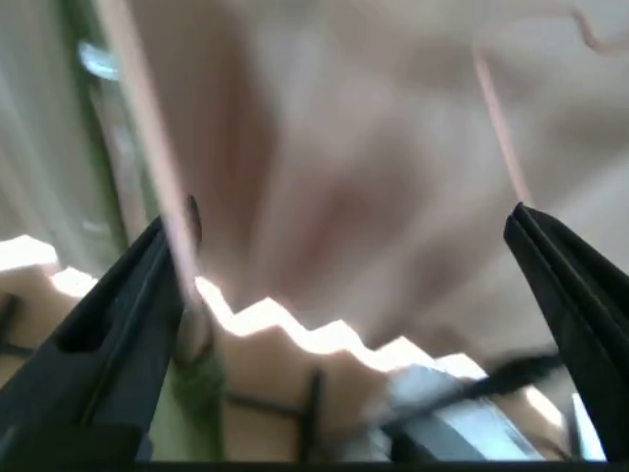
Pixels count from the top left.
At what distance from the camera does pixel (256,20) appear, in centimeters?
40.4 centimeters
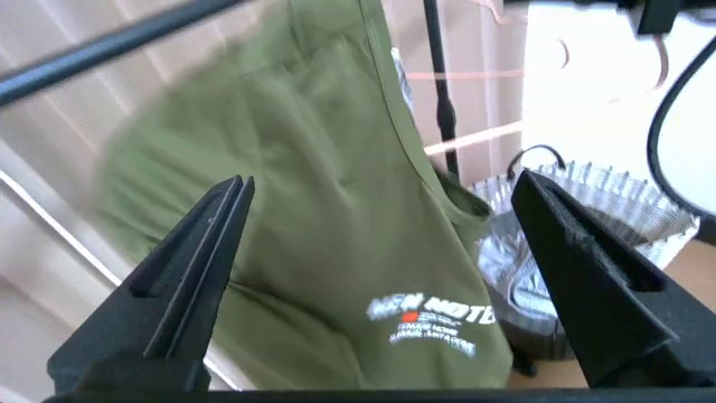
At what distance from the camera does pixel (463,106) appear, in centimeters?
102.5 centimeters
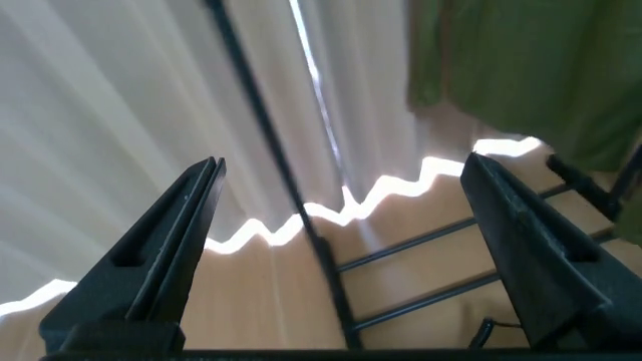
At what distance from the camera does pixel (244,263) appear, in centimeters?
97.7 centimeters
